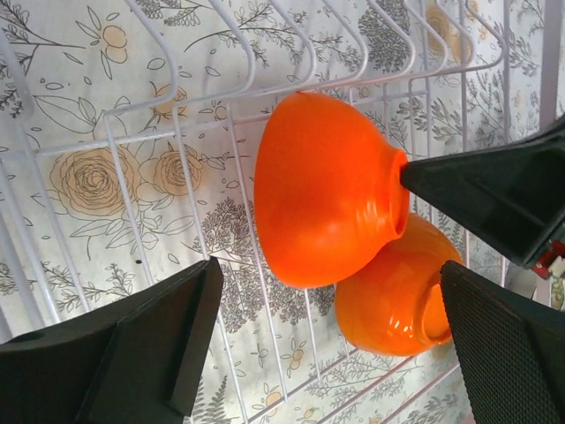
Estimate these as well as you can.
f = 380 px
With the gripper as reference, the dish rack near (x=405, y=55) sits to the right.
In the gripper's forward direction, the gap from the tips to the dish rack measures 22 cm.
